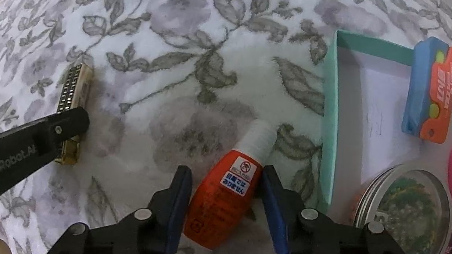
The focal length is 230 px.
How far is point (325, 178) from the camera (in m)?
0.103
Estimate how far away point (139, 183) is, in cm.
12.8
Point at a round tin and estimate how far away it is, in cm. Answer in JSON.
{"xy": [406, 206], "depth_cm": 7.9}
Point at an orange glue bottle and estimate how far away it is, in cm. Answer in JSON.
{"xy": [225, 199], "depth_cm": 10.2}
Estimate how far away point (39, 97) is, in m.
0.166
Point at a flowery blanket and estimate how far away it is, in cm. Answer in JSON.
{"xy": [182, 8], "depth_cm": 18.6}
